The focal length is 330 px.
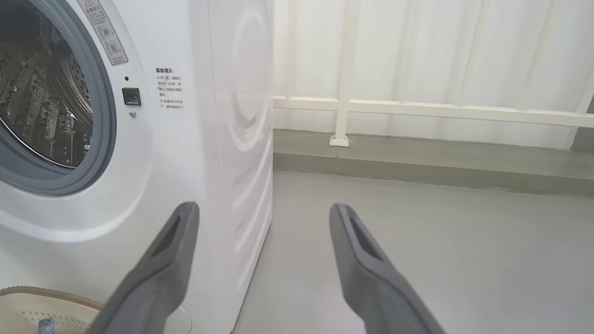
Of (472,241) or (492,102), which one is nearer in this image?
(472,241)

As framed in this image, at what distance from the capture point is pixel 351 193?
1.150 metres

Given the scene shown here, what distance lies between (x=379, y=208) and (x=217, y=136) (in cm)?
75.1

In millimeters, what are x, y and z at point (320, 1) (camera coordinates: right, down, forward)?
(79, -593, 1242)

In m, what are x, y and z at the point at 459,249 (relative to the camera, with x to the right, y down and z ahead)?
(0.417, 0.216, 0.908)

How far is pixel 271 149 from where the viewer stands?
839mm

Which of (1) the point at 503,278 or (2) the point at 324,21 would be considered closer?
(1) the point at 503,278

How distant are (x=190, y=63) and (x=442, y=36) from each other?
1.137m

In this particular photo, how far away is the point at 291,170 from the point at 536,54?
0.868m

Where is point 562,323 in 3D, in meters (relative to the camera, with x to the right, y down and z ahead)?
(0.535, 0.317, 0.705)

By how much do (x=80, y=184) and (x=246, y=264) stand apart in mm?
356

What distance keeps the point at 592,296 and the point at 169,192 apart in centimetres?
92.9

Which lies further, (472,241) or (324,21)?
(324,21)

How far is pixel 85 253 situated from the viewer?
1.662ft

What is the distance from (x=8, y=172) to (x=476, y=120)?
1.490 m

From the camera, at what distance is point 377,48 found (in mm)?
1301

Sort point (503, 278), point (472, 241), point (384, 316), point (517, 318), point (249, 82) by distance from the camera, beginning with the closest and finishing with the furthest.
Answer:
point (384, 316)
point (249, 82)
point (517, 318)
point (503, 278)
point (472, 241)

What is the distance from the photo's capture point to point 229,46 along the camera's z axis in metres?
0.461

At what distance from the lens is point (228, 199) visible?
0.513m

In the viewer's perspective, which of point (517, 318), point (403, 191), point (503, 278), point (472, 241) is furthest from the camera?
point (403, 191)

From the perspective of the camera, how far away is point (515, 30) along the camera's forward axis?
3.911ft

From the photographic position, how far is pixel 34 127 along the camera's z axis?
0.559 meters

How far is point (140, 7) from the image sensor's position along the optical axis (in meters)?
0.340
